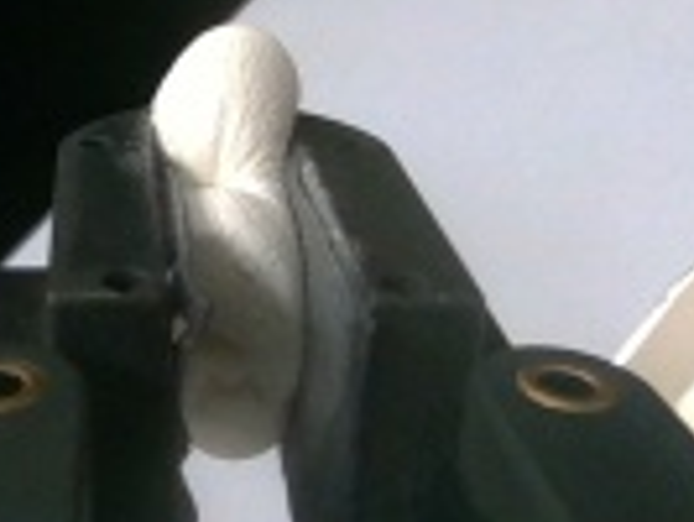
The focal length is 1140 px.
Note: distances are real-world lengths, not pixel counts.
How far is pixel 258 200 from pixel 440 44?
37.0 cm

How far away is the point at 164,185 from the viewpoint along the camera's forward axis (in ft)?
0.323

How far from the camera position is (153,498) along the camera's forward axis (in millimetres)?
82

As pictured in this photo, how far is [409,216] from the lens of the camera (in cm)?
9.1

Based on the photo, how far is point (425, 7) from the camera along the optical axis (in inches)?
19.06

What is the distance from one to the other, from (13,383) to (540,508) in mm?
32

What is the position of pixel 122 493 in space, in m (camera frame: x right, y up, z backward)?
(-0.016, -0.017, -0.081)

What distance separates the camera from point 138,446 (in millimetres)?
80

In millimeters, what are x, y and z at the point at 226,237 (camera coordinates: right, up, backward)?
(-10, 2, -96)

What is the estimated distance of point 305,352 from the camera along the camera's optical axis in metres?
0.095

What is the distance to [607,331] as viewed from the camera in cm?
32.2

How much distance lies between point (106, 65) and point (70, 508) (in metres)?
1.147

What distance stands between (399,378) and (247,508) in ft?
0.900

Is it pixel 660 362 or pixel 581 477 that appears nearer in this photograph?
pixel 581 477

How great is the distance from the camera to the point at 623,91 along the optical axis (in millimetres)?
383

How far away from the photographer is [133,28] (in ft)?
3.823

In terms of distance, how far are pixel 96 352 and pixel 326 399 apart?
20 mm

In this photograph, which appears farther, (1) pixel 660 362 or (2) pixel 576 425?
(1) pixel 660 362

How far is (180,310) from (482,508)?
0.93 inches

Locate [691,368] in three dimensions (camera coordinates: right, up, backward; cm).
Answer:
(7.8, -2.4, -29.4)
